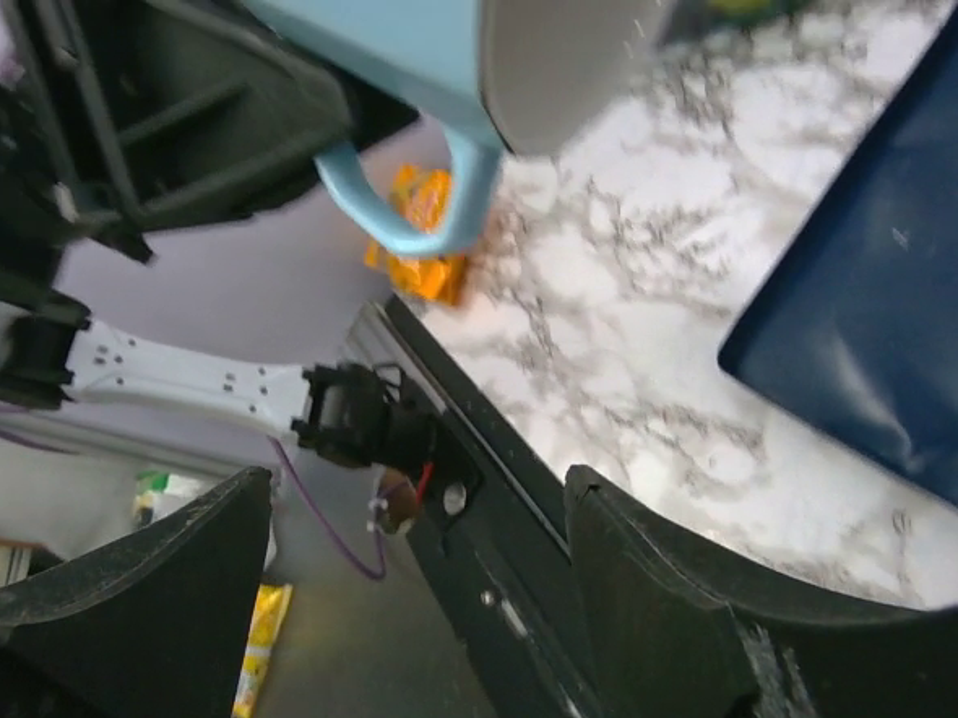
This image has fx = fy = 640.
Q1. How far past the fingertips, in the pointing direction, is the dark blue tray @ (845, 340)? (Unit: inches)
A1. 6.8 in

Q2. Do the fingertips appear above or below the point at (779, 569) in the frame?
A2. Above

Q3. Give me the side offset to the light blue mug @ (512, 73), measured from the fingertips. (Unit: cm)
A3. Right by 1.9 cm

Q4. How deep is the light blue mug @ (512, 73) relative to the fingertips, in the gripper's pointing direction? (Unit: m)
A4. 0.040 m

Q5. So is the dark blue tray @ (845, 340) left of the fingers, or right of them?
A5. Right

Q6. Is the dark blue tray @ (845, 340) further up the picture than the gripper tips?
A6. Yes

